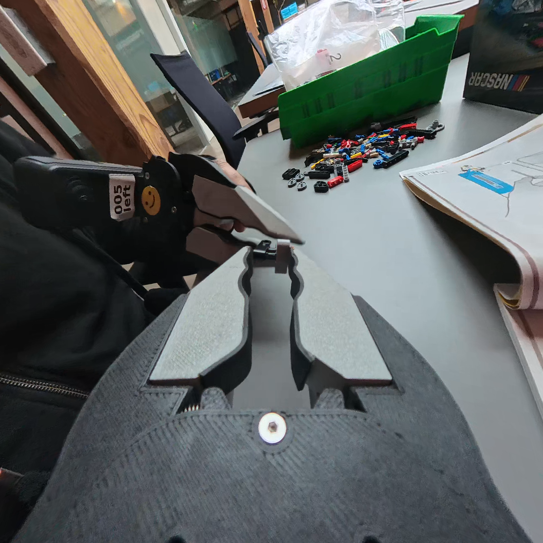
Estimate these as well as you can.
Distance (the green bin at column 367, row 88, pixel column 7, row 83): 28.4 in
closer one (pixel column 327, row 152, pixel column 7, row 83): Pixel column 327, row 152
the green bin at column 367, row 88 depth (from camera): 15.5 in
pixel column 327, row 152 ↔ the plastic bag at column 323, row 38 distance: 9.9 in
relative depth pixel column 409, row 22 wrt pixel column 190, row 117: -133.3 in
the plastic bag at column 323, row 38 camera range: 17.6 in
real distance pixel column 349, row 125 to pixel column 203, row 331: 19.9 in
